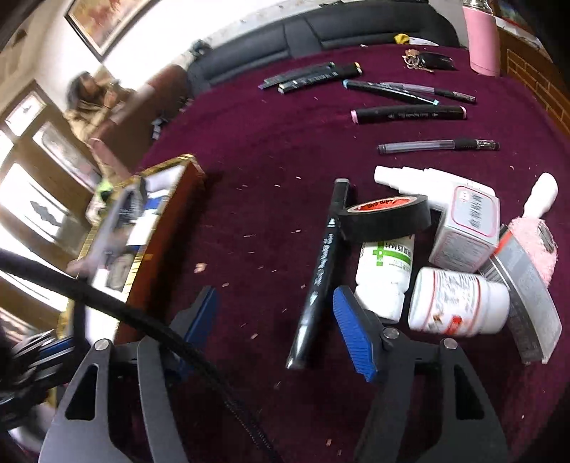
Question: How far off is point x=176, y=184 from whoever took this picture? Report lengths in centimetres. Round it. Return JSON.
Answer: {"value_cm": 22}

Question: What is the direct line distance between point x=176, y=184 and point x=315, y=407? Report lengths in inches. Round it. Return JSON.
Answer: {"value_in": 9}

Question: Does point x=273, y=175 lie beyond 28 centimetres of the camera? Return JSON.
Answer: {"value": false}

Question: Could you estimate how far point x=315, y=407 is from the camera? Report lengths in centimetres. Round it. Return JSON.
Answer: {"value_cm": 10}

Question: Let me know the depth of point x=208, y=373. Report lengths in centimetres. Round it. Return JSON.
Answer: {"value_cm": 6}

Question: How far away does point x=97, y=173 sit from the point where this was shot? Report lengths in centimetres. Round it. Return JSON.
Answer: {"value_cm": 222}

